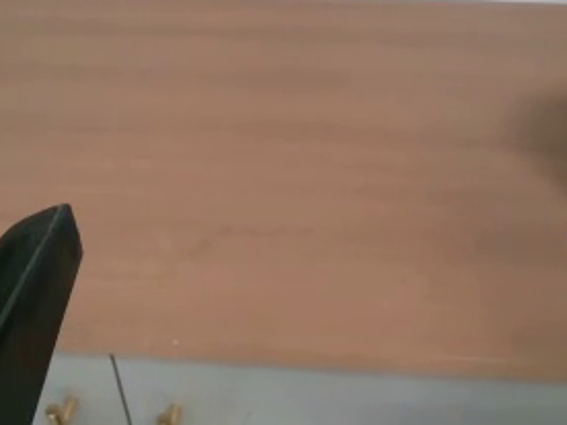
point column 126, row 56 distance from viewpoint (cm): 74
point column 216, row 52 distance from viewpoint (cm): 75
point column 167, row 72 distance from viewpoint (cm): 71
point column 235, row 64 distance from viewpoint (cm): 73
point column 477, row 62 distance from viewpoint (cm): 74
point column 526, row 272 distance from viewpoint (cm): 47
